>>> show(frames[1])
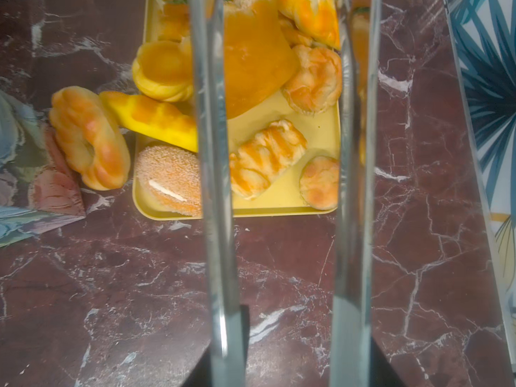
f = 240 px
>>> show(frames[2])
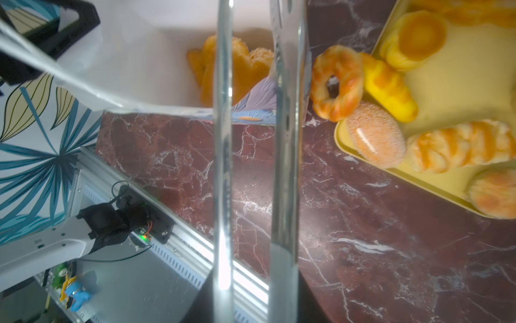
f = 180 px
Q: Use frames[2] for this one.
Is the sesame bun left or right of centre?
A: right
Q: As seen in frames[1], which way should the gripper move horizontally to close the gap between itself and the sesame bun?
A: left
